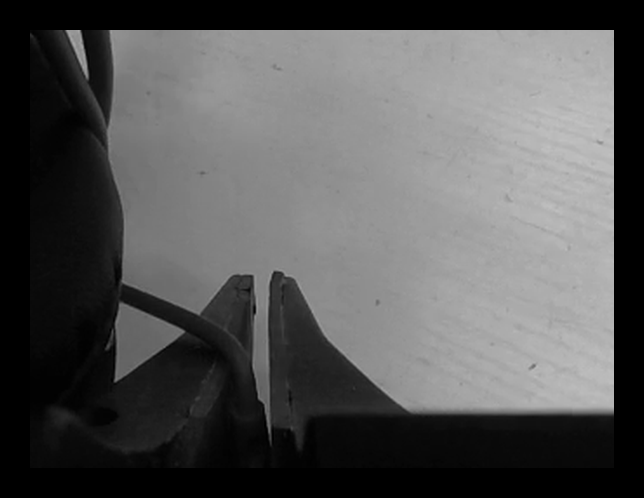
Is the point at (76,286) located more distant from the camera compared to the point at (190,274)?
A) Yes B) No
B
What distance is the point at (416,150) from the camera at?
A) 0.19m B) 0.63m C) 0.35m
A
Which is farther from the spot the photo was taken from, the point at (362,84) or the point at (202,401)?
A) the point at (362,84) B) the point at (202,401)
A
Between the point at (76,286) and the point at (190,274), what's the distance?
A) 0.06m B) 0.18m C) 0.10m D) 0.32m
C
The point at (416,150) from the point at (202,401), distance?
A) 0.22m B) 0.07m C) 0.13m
C
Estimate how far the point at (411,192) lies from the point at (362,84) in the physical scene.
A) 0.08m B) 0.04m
B
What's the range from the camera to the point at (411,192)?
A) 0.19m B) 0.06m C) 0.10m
A
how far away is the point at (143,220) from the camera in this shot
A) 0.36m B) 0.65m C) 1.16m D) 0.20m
D
